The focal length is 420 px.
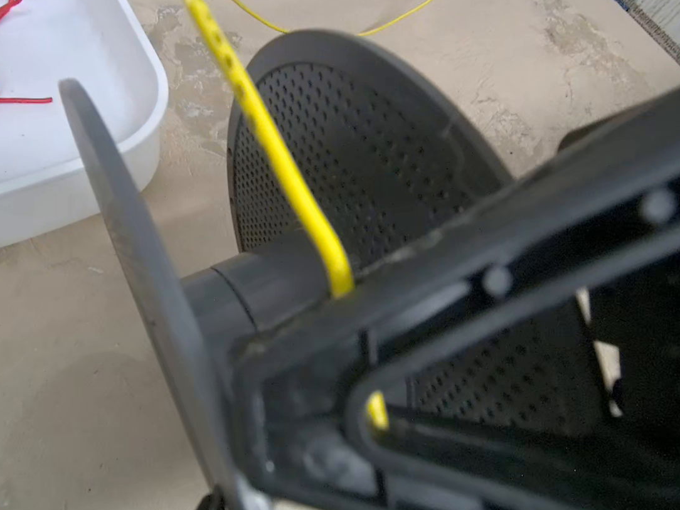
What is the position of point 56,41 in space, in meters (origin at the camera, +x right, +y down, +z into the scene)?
(-0.211, -0.149, 0.299)

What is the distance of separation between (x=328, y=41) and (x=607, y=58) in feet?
1.693

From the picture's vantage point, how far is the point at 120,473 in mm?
205

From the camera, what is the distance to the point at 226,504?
7.8 centimetres

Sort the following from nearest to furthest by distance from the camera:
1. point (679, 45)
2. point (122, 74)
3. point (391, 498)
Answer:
point (391, 498), point (122, 74), point (679, 45)

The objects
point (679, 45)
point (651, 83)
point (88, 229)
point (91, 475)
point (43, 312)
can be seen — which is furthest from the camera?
point (679, 45)

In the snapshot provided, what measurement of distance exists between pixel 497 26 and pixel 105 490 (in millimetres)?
522

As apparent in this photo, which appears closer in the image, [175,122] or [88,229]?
[88,229]

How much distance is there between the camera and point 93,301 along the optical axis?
0.237 meters

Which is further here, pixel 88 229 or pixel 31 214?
pixel 88 229

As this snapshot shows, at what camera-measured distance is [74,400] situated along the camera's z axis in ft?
0.696

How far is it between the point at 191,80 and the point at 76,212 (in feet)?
0.471

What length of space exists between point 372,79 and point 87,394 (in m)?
0.216

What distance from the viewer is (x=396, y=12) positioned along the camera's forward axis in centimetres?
44.1

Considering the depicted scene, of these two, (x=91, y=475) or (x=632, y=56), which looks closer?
(x=91, y=475)

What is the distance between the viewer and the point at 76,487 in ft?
0.645

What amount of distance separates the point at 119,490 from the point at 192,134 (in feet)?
0.738

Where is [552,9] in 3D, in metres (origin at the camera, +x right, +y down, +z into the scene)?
(0.235, -0.257, 0.523)

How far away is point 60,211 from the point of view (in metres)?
0.230

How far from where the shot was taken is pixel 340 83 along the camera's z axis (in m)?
0.113

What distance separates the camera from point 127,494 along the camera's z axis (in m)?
0.202

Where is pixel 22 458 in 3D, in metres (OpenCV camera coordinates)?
(-0.163, 0.098, 0.194)

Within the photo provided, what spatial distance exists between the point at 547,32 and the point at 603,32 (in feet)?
0.266
